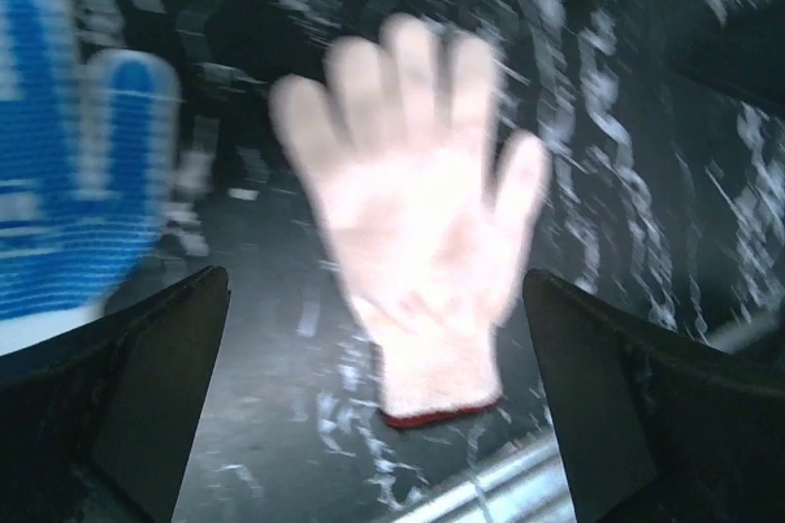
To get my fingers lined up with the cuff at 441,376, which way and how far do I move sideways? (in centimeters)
Around 4 centimeters to the right.
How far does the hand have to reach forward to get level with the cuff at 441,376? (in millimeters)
34 millimeters in the pointing direction.
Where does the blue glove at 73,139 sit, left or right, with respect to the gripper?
Left, no doubt.
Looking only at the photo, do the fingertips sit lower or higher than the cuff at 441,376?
In the photo, the fingertips appear higher than the cuff at 441,376.
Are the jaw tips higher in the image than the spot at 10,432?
Yes.
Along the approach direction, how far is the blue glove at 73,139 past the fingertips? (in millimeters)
81 millimeters or so.
